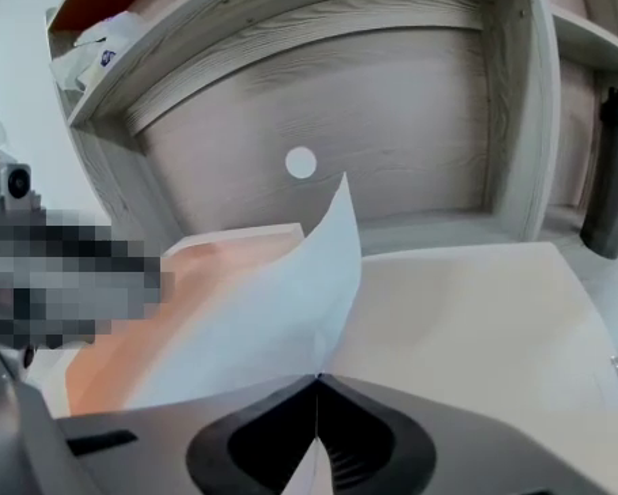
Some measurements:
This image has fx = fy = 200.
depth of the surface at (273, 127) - 30.0cm
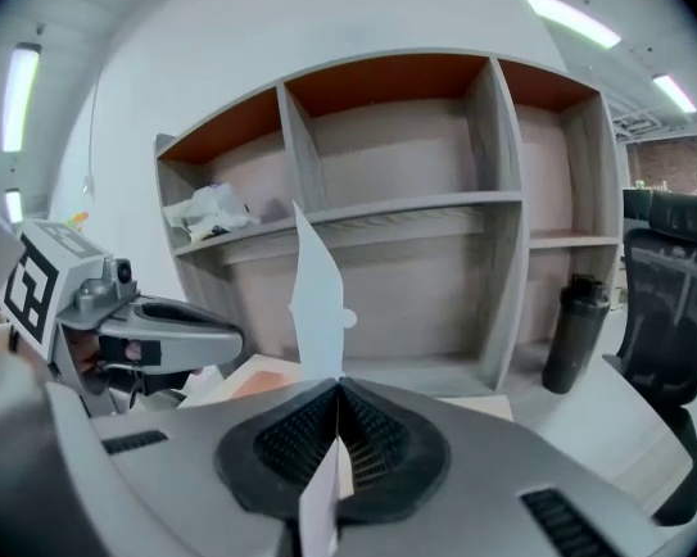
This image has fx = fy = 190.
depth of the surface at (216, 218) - 28.2cm
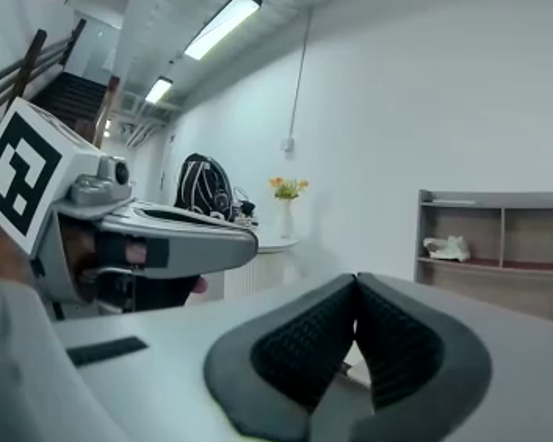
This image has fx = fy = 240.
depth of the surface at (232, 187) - 229.1cm
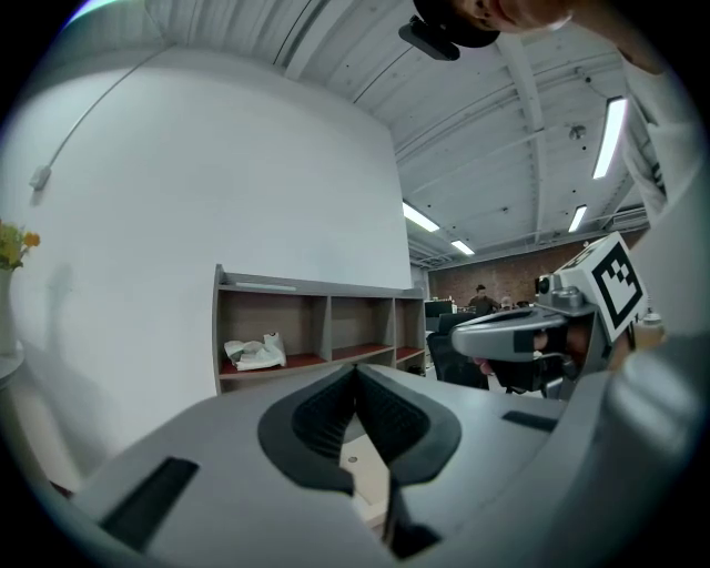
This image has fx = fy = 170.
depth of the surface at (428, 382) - 7.1cm
